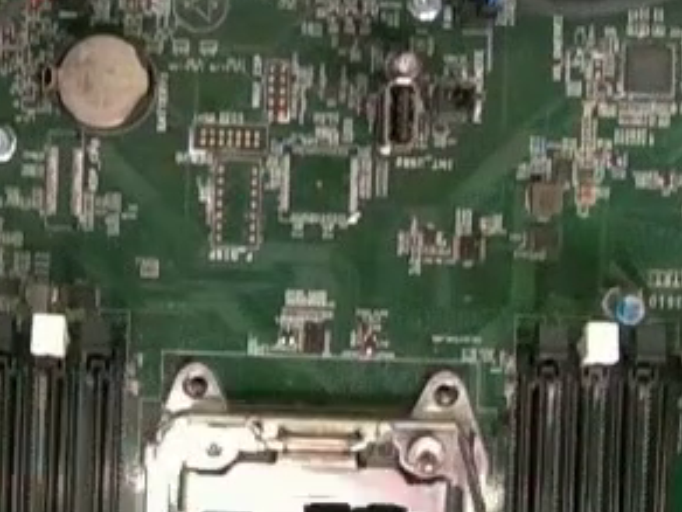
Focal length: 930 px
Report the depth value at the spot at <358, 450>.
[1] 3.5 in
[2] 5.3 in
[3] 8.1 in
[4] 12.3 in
[3]

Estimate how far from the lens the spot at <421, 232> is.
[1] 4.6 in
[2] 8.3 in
[2]

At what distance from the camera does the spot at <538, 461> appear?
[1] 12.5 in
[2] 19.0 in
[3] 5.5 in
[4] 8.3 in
[4]

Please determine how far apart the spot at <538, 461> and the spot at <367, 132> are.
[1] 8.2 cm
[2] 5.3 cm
[1]

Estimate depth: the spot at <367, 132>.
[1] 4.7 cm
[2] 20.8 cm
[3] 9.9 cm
[2]

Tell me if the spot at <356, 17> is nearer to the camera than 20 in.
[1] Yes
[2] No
[1]

